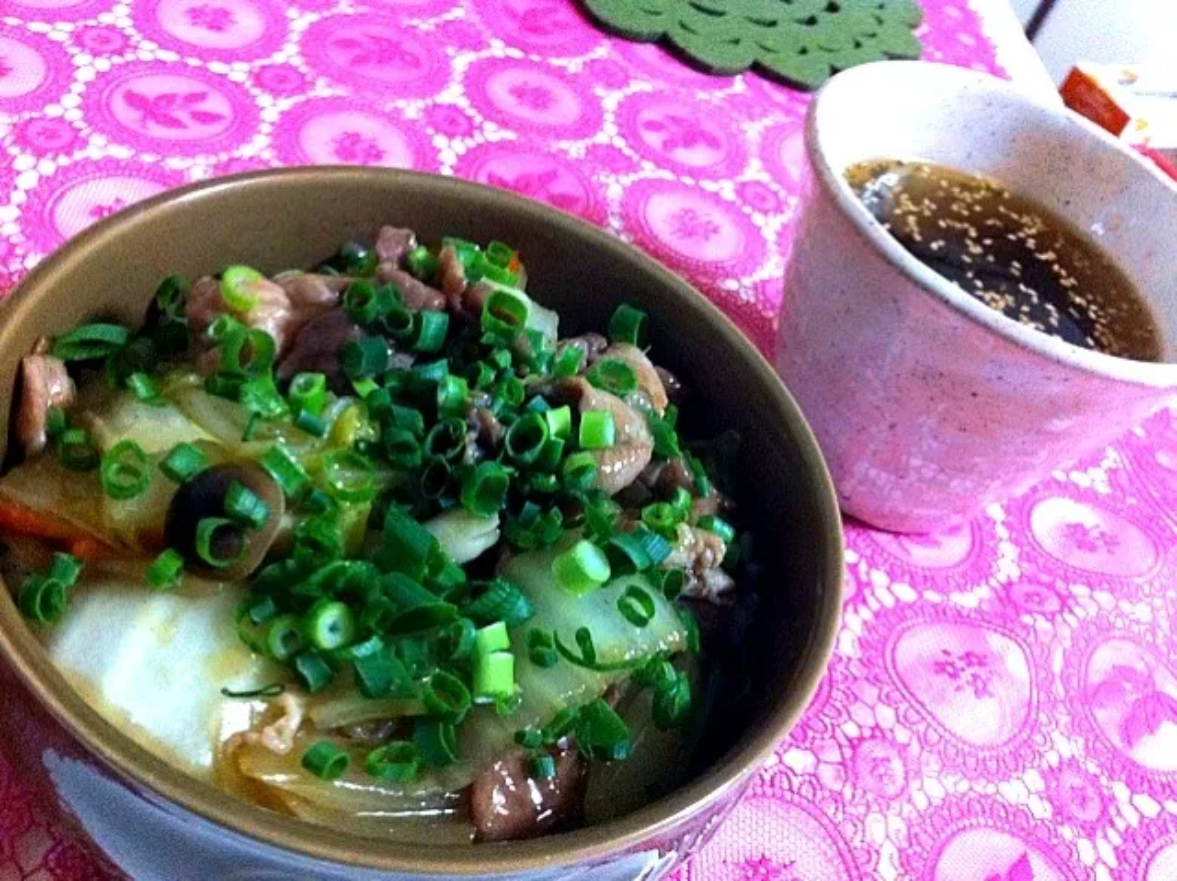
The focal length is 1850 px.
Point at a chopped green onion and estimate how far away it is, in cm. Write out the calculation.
Location: (91, 341)
Edges: (52, 350), (129, 333)
Apparent size = sqrt((129 - 52)^2 + (350 - 333)^2) = 79 px
Actual size ≈ 1.4 cm
Distance from the camera = focal length * actual size / apparent size = 1850 * 1.4 / 79 = 32.8 cm
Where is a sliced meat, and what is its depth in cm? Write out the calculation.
Location: (269, 306)
Edges: (188, 319), (350, 282)
Apparent size = sqrt((350 - 188)^2 + (319 - 282)^2) = 166 px
Actual size ≈ 3.0 cm
Distance from the camera = focal length * actual size / apparent size = 1850 * 3.0 / 166 = 33.4 cm
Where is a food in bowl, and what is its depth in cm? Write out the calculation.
Location: (1008, 252)
Edges: (854, 164), (1159, 344)
Apparent size = sqrt((1159 - 854)^2 + (344 - 164)^2) = 354 px
Actual size ≈ 8.1 cm
Distance from the camera = focal length * actual size / apparent size = 1850 * 8.1 / 354 = 42.3 cm
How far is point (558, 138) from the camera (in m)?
0.489
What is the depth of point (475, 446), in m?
0.322
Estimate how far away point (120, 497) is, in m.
0.299
